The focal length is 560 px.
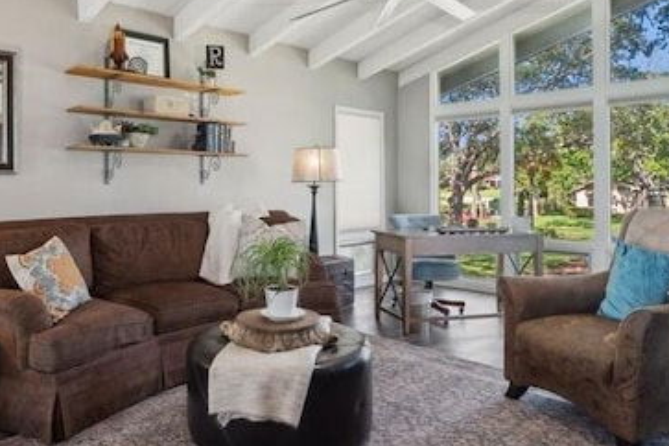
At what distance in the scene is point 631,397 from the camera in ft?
8.35

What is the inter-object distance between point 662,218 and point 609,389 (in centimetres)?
104

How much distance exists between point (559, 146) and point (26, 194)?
15.5 feet

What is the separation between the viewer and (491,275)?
6.12 metres

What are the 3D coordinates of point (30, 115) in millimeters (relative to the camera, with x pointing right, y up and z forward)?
(-2067, 731, 3575)

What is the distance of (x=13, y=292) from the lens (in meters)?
2.64

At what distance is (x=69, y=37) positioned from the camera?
3.74 metres

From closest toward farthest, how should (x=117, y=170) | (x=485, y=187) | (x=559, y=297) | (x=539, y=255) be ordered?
(x=559, y=297) → (x=117, y=170) → (x=539, y=255) → (x=485, y=187)

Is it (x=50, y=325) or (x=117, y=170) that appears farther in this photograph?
(x=117, y=170)

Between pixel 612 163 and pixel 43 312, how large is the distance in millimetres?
4823

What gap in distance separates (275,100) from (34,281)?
3.03m

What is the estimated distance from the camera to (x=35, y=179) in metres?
3.65

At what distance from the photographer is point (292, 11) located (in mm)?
4603

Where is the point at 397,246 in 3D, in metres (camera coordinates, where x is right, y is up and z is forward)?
(0.49, -0.17, 4.70)

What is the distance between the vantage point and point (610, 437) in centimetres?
283

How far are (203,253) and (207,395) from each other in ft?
6.04

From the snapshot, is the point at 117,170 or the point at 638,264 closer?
the point at 638,264

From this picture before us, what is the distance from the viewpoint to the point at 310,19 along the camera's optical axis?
4910mm

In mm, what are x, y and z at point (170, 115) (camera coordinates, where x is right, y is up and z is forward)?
(-1272, 834, 4172)

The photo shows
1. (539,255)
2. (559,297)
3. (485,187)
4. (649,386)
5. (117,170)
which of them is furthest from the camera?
(485,187)

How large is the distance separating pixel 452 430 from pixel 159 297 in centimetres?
177

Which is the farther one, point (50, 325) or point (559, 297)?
point (559, 297)

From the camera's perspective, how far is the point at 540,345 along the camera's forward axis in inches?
117
